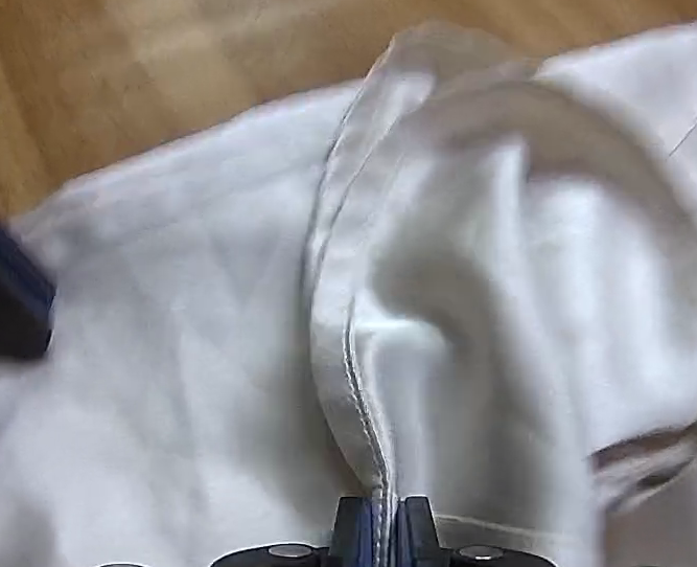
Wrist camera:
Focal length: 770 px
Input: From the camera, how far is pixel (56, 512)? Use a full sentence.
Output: Judging by eye, pixel (56, 512) is 0.180 m from the camera.
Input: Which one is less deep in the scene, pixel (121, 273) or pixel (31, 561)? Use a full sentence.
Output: In this photo, of pixel (121, 273) and pixel (31, 561), the one closer to the camera is pixel (31, 561).
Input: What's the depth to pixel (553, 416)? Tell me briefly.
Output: The image puts pixel (553, 416) at a depth of 0.151 m.
